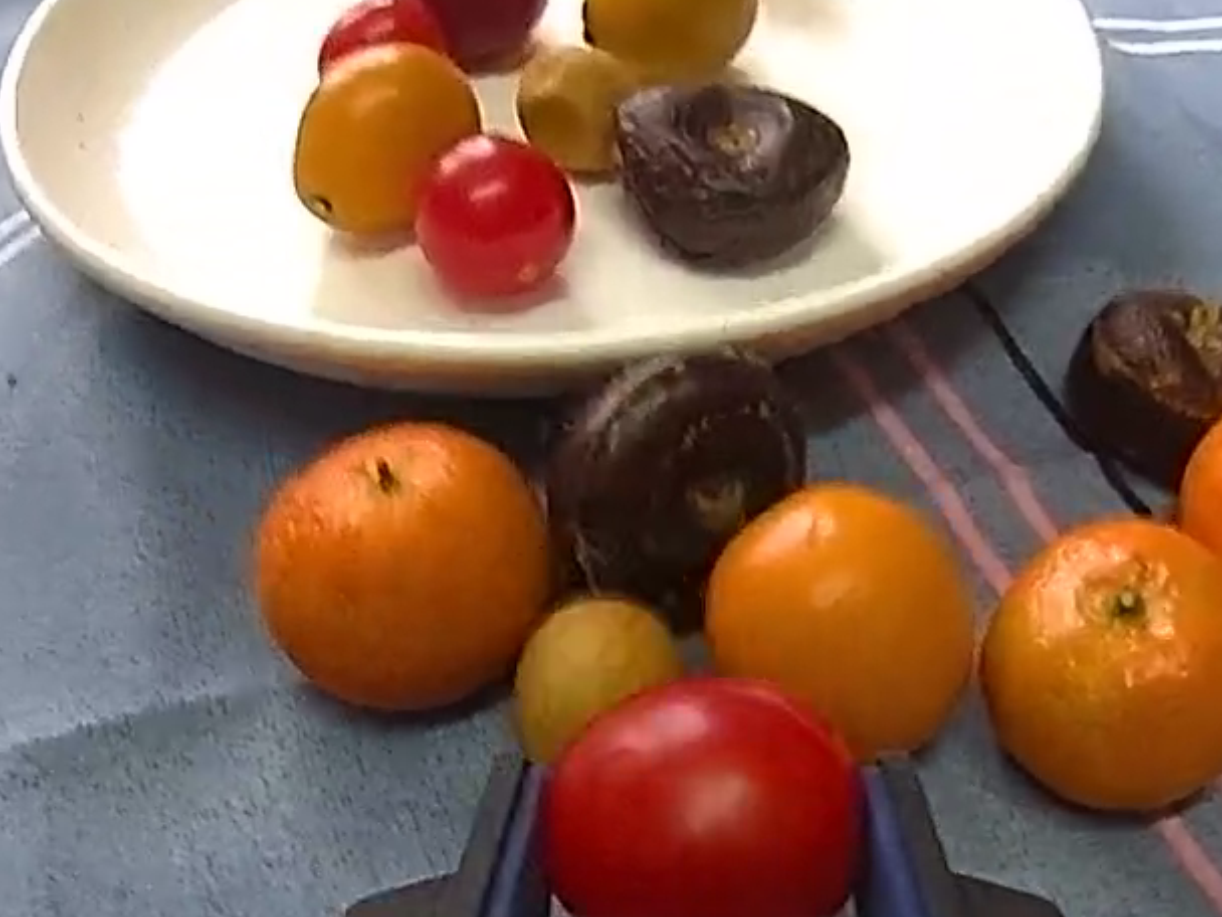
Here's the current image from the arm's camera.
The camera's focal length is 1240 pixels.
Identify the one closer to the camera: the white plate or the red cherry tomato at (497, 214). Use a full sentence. Checking the white plate against the red cherry tomato at (497, 214), the one with less depth is the red cherry tomato.
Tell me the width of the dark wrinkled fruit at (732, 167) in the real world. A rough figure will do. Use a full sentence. The physical width of the dark wrinkled fruit at (732, 167) comes out to 4 cm.
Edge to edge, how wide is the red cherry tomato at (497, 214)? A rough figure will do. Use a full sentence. The red cherry tomato at (497, 214) is approximately 3 cm in width.
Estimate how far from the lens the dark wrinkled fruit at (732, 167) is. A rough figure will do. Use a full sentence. In this image, the depth of the dark wrinkled fruit at (732, 167) is roughly 23 cm.
